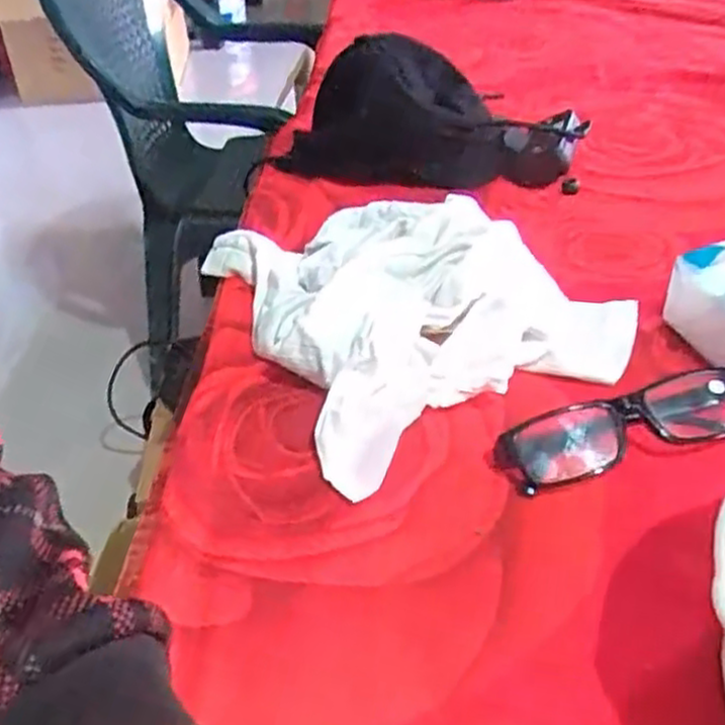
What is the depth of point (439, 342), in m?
0.478
